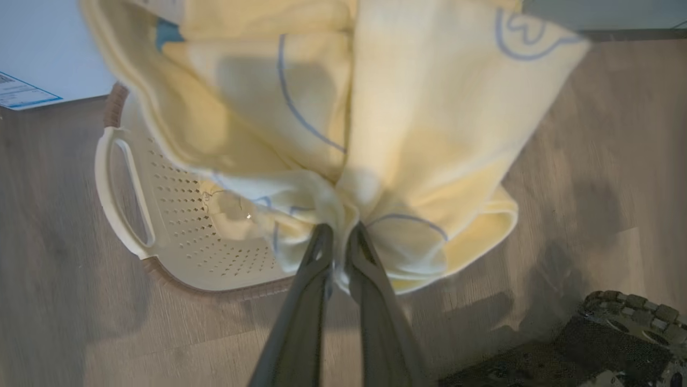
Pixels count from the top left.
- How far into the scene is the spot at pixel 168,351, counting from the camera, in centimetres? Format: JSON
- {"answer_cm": 35.4}
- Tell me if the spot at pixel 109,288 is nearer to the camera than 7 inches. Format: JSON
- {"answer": false}
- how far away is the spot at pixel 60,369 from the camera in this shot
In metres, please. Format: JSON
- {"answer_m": 0.332}
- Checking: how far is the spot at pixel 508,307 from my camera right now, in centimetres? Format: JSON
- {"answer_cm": 45.4}
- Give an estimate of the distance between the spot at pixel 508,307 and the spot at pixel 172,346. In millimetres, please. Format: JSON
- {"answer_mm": 539}
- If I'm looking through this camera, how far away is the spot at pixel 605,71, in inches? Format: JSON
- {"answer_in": 22.6}
